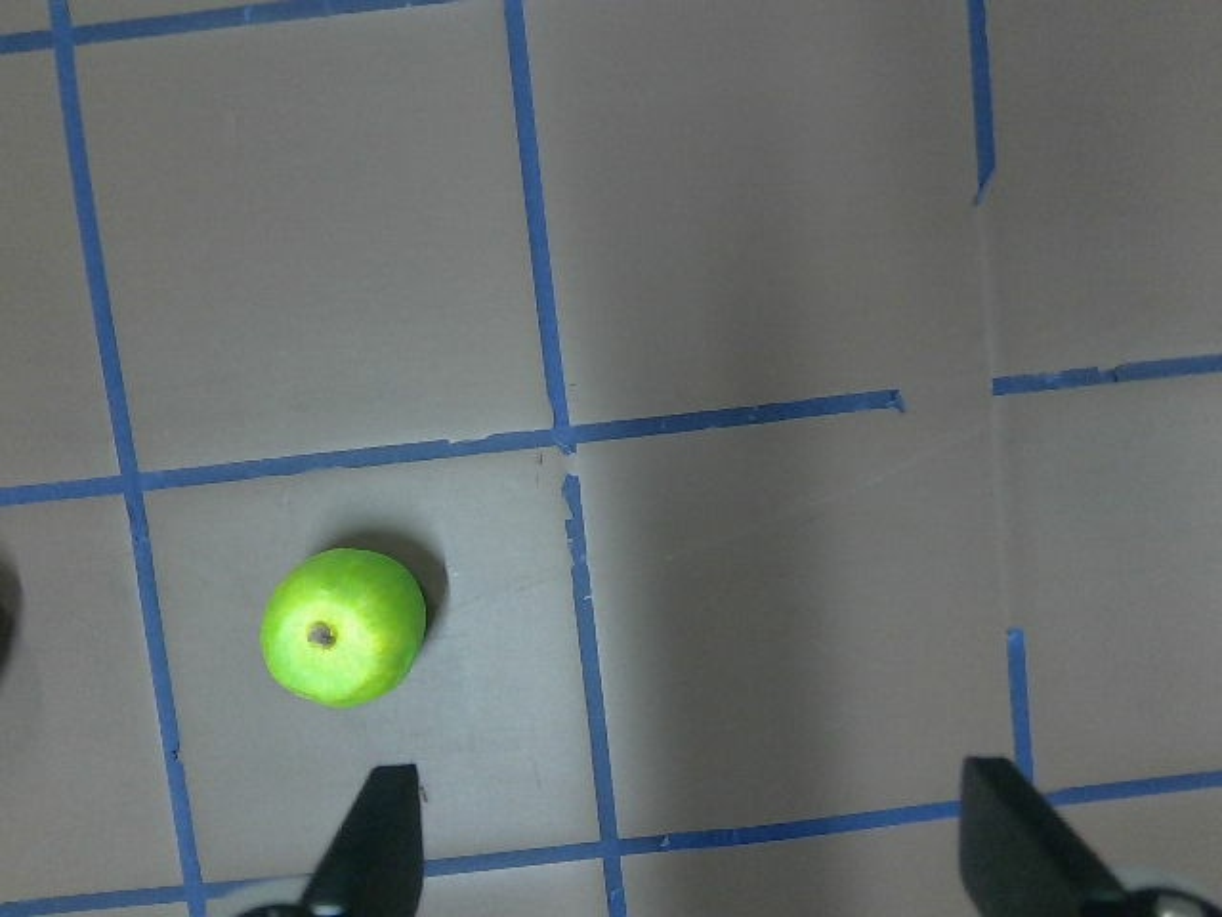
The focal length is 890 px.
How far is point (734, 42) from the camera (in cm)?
46.7
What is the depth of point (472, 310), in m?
0.48
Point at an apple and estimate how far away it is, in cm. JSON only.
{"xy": [340, 635], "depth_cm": 42.7}
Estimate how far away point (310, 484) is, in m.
0.49
